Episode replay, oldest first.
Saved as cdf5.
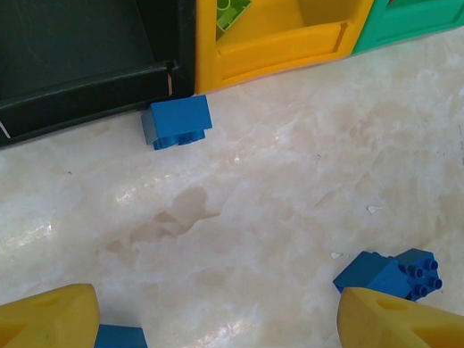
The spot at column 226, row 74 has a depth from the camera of 21.3cm.
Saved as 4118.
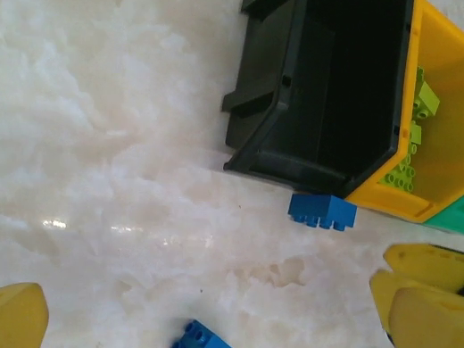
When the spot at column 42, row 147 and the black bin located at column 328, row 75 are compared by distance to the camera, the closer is the spot at column 42, row 147.
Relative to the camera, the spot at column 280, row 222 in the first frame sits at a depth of 26.8cm.
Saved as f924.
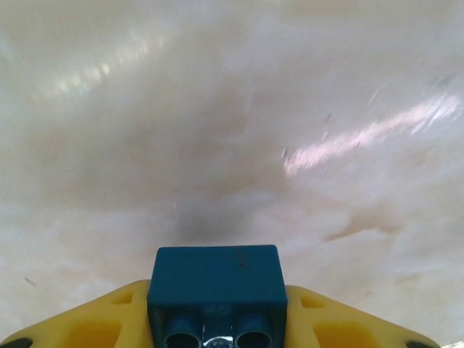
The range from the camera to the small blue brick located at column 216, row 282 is 8.1cm.
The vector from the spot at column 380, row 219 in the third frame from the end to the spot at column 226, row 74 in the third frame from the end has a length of 18.6cm.
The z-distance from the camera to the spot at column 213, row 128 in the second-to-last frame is 28.5cm.
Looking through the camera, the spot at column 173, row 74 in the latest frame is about 10.2cm away.
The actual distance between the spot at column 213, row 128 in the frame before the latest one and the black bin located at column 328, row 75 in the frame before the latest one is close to 14.3cm.
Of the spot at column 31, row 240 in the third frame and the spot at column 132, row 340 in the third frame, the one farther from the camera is the spot at column 31, row 240 in the third frame.
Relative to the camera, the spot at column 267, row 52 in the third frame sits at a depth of 10.1cm.
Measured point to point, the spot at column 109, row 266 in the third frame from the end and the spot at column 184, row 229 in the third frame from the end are 5.4cm apart.
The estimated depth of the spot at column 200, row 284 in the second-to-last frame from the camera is 27.4cm.
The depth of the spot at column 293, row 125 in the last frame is 11.1cm.
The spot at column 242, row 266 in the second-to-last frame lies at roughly 29.4cm from the camera.
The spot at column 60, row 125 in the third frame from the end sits 18.5cm from the camera.
